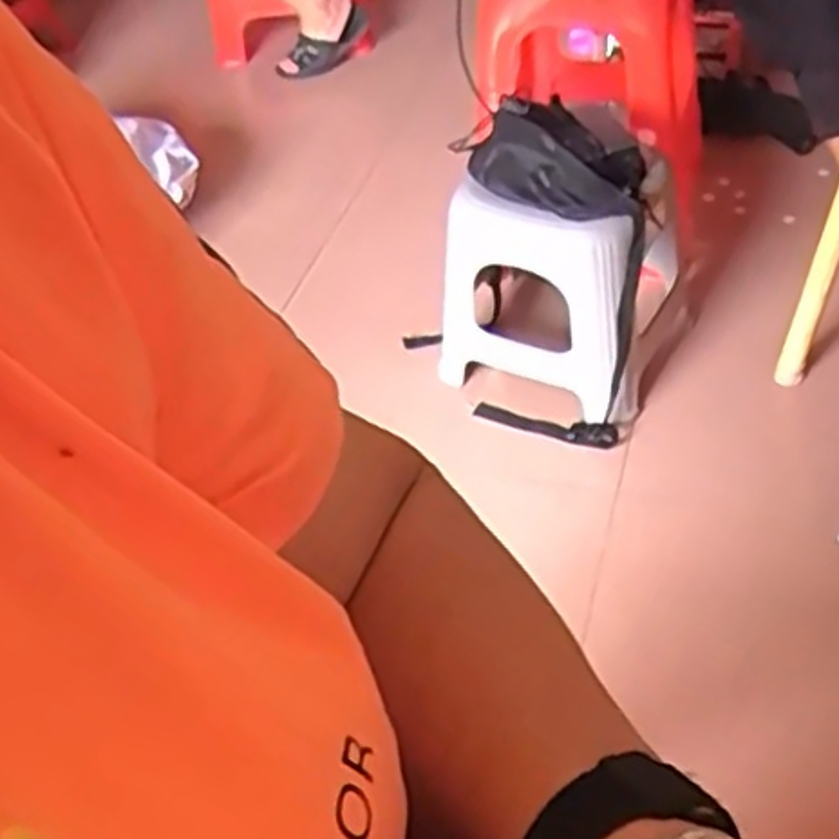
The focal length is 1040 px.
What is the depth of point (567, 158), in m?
1.302
